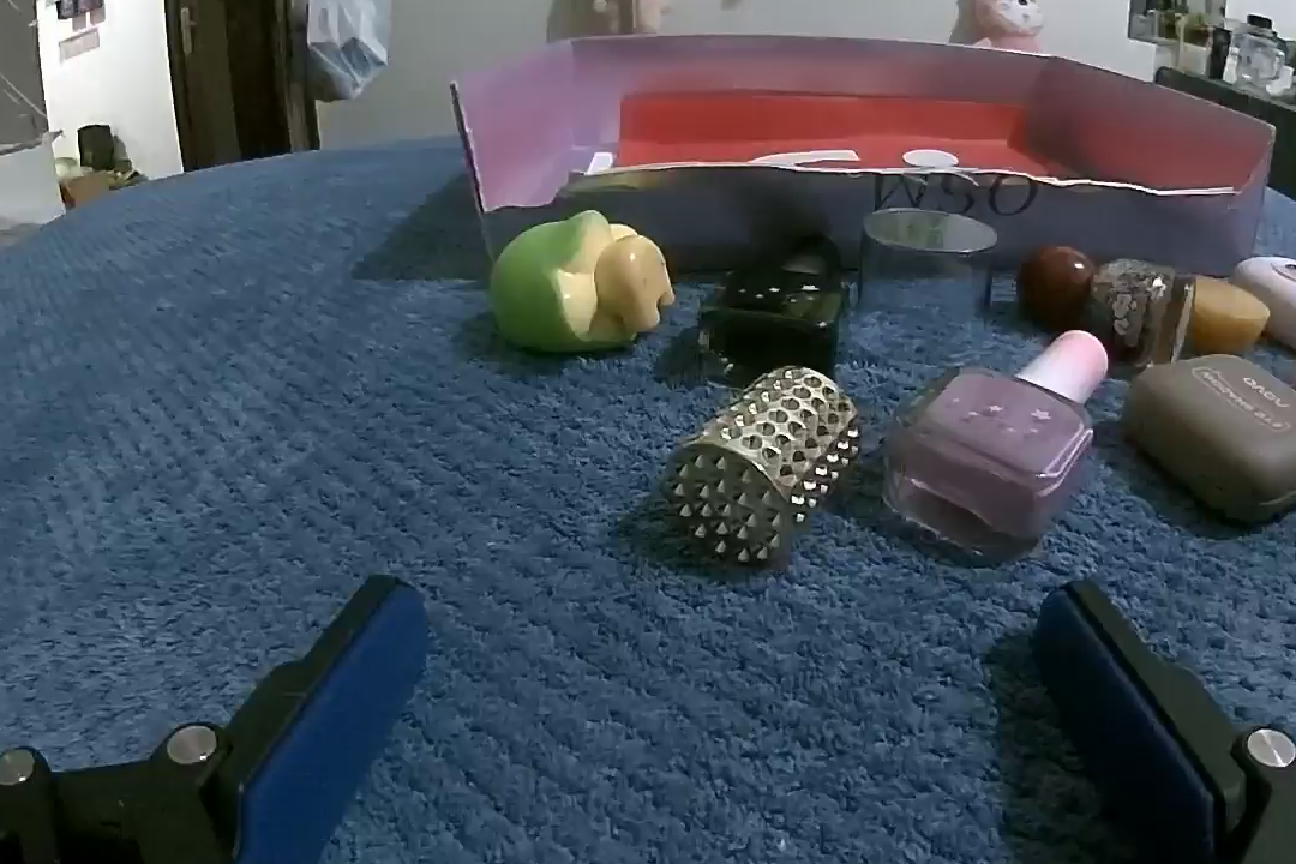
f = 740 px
[request] Which way in the image should the green-yellow toy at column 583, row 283 be dragged so it ends up nearer the pink bottle at column 983, row 462, left or right?
A. left
B. right
[reply] B. right
[request] Would a person facing the camera need to reach to their right to get the pink bottle at column 983, row 462?
A. yes
B. no
[reply] B. no
[request] Suppose scene points in front of the lens get negative z values. Which object's z is the maximum of the two, the studded cylinder at column 749, row 479 or the green-yellow toy?
A. the green-yellow toy
B. the studded cylinder
[reply] B. the studded cylinder
